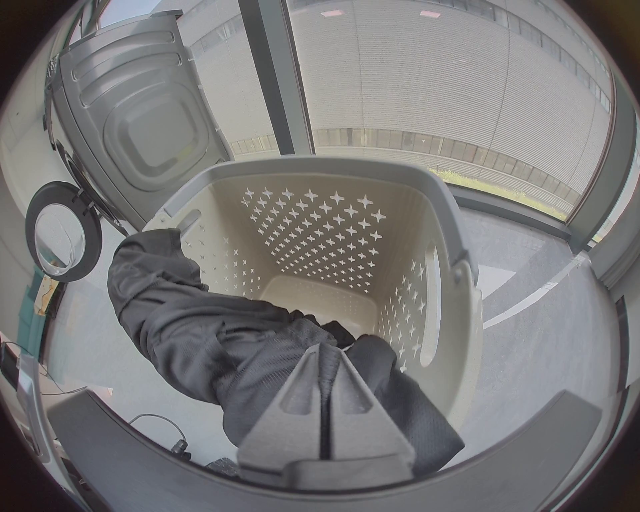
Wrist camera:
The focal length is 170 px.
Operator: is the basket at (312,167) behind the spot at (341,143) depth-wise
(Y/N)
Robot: N
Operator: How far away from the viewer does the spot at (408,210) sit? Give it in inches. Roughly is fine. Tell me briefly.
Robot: About 6 inches from the camera.
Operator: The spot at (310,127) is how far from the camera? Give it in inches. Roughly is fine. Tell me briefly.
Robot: Around 24 inches.
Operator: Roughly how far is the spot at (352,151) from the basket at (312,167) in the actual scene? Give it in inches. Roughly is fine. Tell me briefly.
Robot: Looks like 22 inches.
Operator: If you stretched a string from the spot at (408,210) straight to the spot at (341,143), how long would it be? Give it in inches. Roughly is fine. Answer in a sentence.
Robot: It comes to 25 inches.
